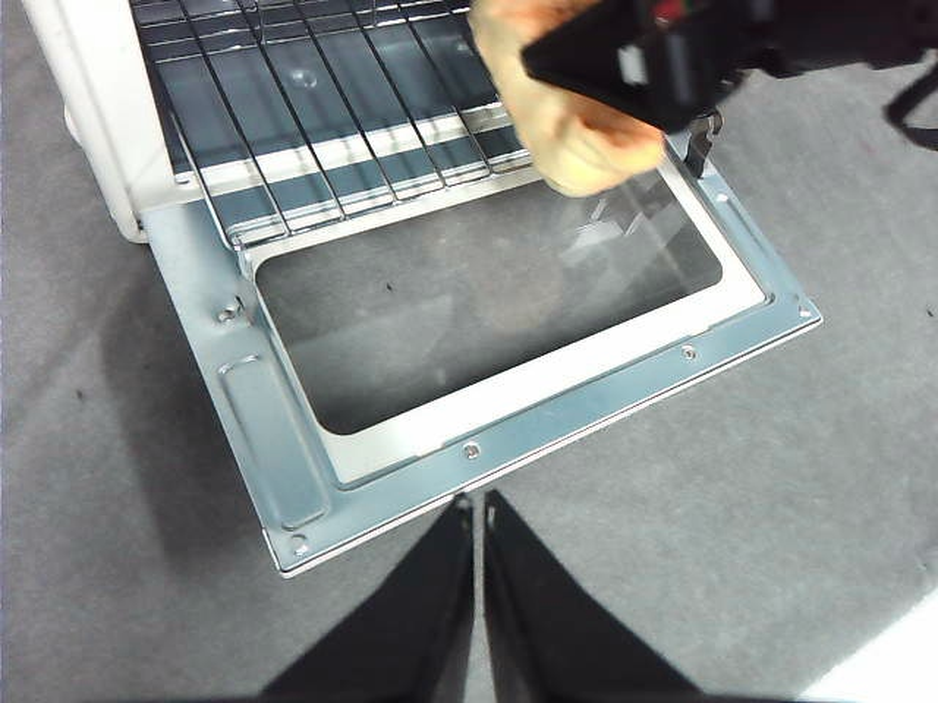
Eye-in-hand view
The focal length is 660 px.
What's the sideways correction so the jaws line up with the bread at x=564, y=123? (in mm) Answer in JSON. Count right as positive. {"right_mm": 35}
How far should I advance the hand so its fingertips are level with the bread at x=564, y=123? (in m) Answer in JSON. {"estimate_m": 0.176}
